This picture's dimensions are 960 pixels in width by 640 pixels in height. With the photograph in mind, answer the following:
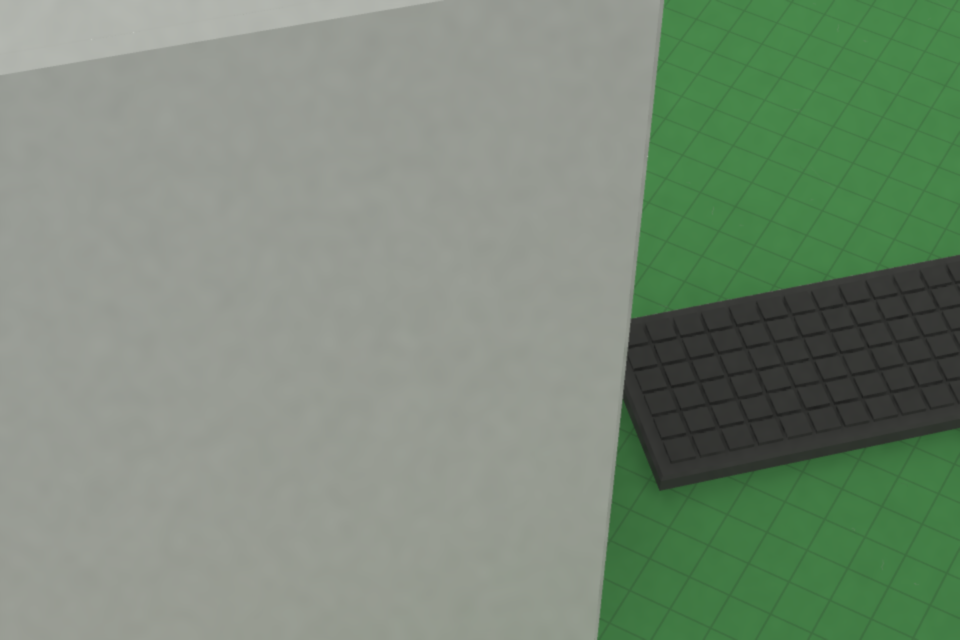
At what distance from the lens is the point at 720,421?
1.447m

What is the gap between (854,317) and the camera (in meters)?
1.507

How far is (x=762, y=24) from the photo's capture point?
5.627 feet

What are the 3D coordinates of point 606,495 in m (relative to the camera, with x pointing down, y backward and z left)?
(0.078, -1.032, -0.056)

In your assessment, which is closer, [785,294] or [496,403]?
[496,403]

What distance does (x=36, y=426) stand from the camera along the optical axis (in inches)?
35.14

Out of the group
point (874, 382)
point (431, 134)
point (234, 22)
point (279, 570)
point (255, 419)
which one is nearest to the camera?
point (234, 22)

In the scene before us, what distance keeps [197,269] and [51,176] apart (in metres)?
0.076

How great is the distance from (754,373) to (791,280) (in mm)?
102

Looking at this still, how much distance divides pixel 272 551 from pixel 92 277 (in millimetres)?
199

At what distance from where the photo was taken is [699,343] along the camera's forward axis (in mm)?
1489

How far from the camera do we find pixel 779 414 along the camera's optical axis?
1453mm

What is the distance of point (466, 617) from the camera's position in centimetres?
107.4

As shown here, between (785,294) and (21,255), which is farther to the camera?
(785,294)

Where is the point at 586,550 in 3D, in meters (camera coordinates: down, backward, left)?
(0.105, -1.060, -0.048)

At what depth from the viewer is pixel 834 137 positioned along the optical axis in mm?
1639

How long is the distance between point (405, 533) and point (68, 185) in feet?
0.896
